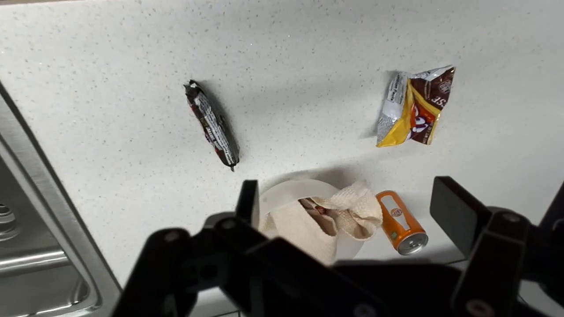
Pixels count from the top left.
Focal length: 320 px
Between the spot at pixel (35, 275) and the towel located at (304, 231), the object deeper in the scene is the spot at pixel (35, 275).
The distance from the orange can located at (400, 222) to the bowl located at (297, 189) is 19.5 centimetres.
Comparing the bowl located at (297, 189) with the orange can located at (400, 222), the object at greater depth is the orange can.
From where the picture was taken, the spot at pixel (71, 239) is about 49.1 centimetres away.
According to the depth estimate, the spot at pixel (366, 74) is 44.3 centimetres from the camera.
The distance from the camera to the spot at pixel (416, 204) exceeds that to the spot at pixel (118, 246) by 10.7 centimetres.
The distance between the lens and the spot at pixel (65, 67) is 35.7 centimetres.
